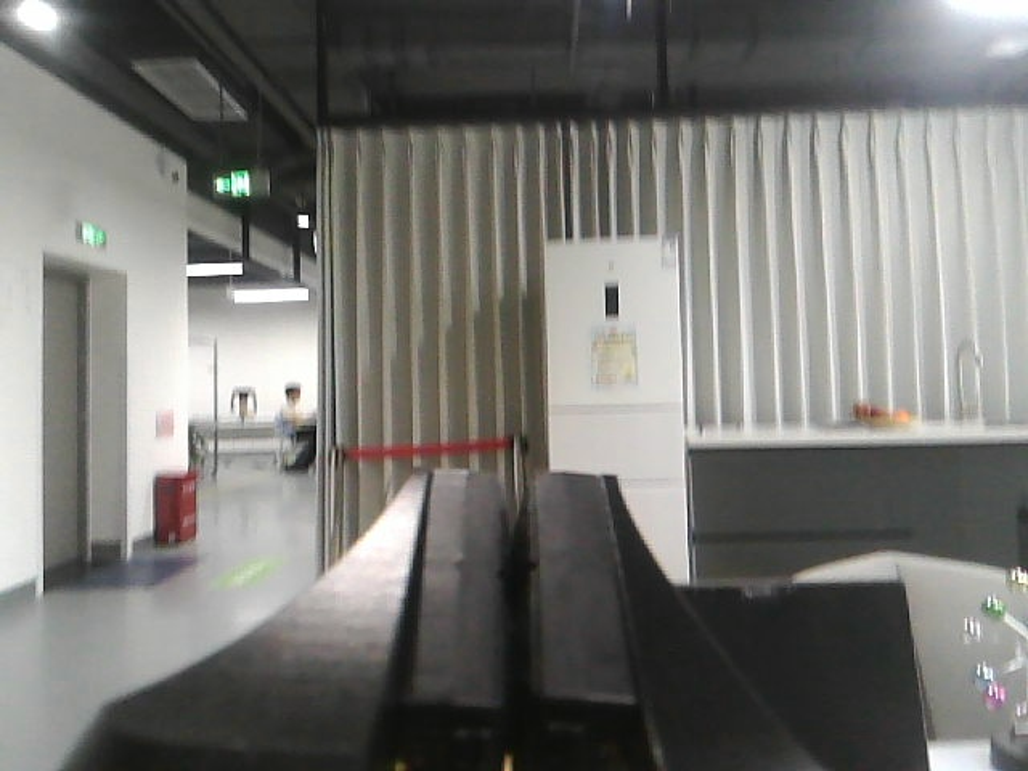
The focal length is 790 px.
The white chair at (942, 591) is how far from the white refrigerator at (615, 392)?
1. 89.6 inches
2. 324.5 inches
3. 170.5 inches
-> 1. 89.6 inches
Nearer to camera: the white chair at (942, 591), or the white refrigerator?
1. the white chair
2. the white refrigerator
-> 1. the white chair
